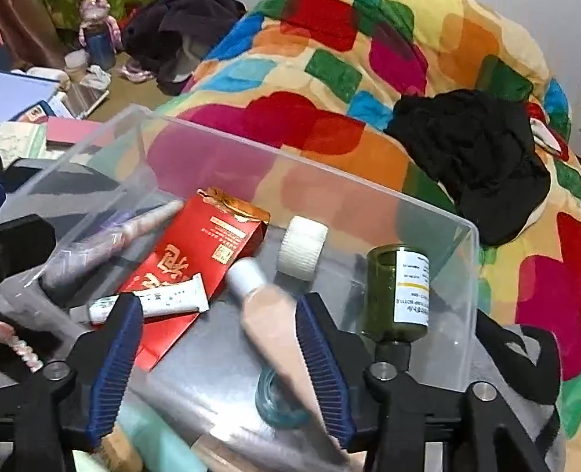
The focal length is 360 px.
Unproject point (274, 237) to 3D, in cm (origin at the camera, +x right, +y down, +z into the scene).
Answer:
(-1.1, 0.1, 26.0)

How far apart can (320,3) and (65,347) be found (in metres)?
0.743

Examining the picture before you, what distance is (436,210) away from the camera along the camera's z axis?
0.684 ft

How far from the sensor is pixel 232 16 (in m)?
0.818

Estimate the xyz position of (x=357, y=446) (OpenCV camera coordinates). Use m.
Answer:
(0.017, 0.047, 0.069)

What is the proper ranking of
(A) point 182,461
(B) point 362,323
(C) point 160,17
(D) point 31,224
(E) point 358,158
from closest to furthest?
(D) point 31,224 → (A) point 182,461 → (B) point 362,323 → (E) point 358,158 → (C) point 160,17

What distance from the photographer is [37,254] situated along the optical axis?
0.100 meters

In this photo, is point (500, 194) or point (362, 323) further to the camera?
point (500, 194)

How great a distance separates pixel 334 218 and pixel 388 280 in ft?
0.189

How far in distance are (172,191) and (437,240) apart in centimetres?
20.8

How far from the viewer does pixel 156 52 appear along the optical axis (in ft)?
2.691

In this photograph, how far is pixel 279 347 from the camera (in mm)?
188

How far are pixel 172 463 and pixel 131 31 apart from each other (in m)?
0.967

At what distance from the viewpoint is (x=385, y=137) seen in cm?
47.0

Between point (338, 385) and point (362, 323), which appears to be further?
point (362, 323)

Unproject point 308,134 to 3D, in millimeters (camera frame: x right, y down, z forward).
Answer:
(24, -125, 435)

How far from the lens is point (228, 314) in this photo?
0.222 m

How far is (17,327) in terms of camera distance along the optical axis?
0.181 meters

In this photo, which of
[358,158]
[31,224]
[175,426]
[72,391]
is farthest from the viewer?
[358,158]

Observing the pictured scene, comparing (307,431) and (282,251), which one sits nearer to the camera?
(307,431)

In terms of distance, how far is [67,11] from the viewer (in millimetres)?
1251

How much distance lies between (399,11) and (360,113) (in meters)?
0.287

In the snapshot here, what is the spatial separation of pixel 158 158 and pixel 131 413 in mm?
191
